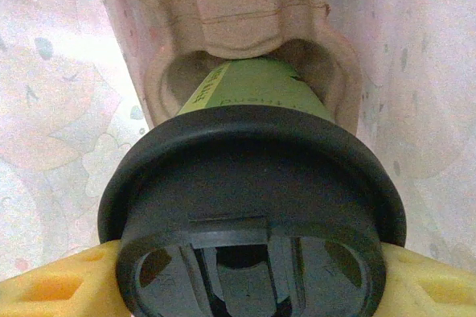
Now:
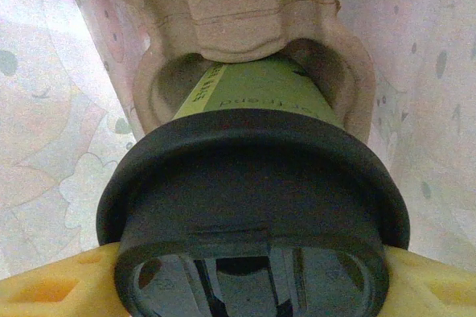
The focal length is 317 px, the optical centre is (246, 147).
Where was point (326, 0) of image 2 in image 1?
[318, 4]
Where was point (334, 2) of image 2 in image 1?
[325, 6]
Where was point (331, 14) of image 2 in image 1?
[322, 17]
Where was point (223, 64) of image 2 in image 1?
[227, 61]
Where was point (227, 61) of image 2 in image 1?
[230, 57]
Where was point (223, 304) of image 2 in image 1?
moved
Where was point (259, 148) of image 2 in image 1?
moved
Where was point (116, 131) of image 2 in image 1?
[130, 116]
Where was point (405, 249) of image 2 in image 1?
on the gripper
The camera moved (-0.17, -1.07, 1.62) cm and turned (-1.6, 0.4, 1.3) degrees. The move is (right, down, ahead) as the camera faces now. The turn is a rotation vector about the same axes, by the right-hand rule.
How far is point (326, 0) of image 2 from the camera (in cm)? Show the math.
Match in image 1: (318, 4)
Lens distortion: small
Without the rotation = (318, 4) rotated by (1.6, -0.4, -1.3) degrees = (313, -8)
Parallax in x = 313 − 326 = -13 px
Pixels from centre = 313 − 246 = 67 px
Depth = (focal length × move right − pixels from centre × move ahead) ÷ parallax = (317 × (-0.17) − 67 × 1.62) ÷ (-13) = (-53.89 − 108.54) ÷ (-13) = -162.43 ÷ (-13) = 12.5 cm
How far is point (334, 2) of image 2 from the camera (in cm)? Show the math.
Match in image 1: (325, 6)
Lens distortion: small
Without the rotation = (325, 6) rotated by (1.6, -0.4, -1.3) degrees = (320, -6)
Parallax in x = 320 − 334 = -14 px
Pixels from centre = 320 − 246 = 74 px
Depth = (focal length × move right − pixels from centre × move ahead) ÷ parallax = (317 × (-0.17) − 74 × 1.62) ÷ (-14) = (-53.89 − 119.88) ÷ (-14) = -173.77 ÷ (-14) = 12.4 cm
